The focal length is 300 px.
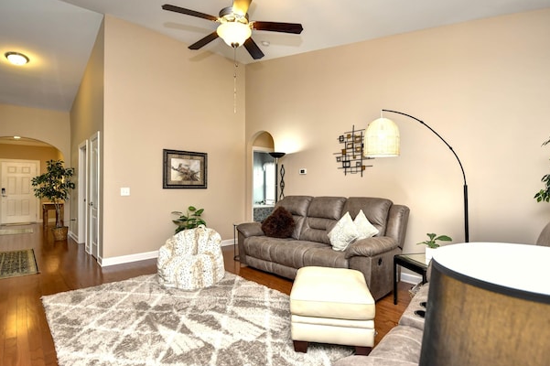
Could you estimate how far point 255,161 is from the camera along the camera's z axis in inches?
334

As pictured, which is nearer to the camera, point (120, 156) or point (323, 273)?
point (323, 273)

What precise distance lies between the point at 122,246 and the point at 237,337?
2.98 m

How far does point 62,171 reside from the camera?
6.75m

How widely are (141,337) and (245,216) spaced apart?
3919mm

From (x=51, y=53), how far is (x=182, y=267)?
476 cm

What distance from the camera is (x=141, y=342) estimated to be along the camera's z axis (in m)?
2.33

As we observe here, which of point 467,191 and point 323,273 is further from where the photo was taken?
point 467,191

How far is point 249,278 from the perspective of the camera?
12.6 ft

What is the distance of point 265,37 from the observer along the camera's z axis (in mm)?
4717

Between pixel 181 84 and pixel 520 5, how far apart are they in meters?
4.70

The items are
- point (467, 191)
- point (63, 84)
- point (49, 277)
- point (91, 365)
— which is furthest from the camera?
point (63, 84)

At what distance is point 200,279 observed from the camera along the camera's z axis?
3.47m

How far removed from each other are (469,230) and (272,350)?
2.66 m

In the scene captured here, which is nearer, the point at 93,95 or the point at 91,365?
the point at 91,365

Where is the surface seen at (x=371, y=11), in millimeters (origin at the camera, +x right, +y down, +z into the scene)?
(1154, -2060, 3591)

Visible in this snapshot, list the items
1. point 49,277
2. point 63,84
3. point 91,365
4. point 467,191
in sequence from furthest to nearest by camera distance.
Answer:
point 63,84
point 49,277
point 467,191
point 91,365

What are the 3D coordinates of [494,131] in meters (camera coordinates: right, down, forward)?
(2.40, -0.57, 3.28)

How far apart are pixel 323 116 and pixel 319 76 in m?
0.67

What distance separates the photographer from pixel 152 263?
15.0 feet

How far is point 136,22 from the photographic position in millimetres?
4605

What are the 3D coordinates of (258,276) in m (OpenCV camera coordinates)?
(-0.21, 1.22, 3.94)

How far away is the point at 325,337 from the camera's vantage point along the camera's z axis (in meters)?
2.13
